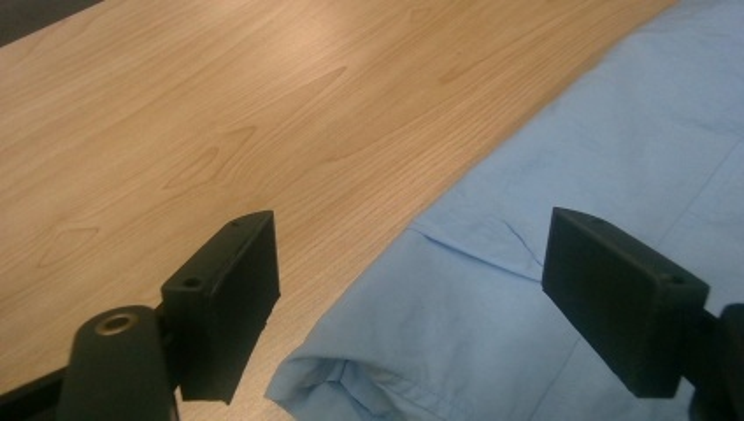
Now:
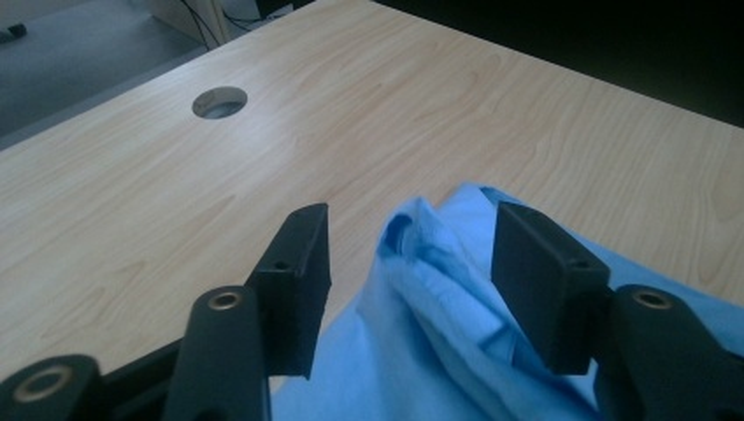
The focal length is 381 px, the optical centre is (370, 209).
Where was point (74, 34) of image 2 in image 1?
out of view
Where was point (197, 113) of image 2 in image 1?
out of view
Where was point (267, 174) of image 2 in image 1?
[380, 48]
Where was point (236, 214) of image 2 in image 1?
[348, 87]
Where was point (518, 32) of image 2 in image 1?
out of view
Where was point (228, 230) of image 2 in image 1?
[342, 103]
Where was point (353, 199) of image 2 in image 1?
[479, 82]
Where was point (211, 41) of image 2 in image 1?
out of view
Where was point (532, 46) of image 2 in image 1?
out of view
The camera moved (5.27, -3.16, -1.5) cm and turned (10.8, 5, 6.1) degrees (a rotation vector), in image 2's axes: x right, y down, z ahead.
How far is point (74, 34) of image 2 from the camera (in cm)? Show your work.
Match in image 1: out of view, so can't triangulate
Depth ≈ 163.3 cm
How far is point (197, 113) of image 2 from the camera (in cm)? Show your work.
Match in image 1: out of view, so can't triangulate
Depth ≈ 33.7 cm
